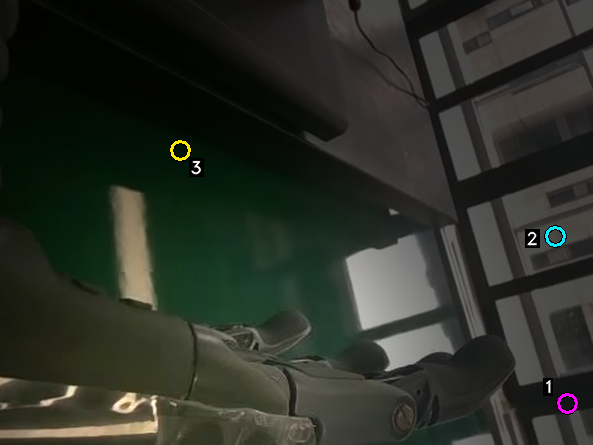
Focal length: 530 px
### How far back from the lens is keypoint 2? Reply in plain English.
Depth: 2372 mm.

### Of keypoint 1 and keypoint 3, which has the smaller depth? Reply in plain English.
The closer one is keypoint 3.

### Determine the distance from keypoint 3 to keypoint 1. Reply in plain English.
Close to 2490 mm.

